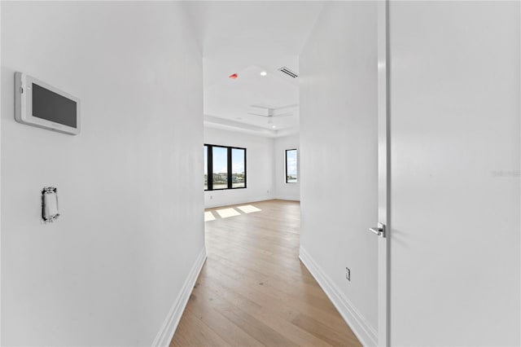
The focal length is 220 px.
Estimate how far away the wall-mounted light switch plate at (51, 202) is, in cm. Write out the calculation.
Edge pixels: (50, 186), (50, 222)
Real span ≈ 10.2 cm
Span in pixels = 222 - 186 = 36 px
Distance from the camera = focal length × real span / span in pixels = 220 × 10.2 / 36 = 62.3 cm
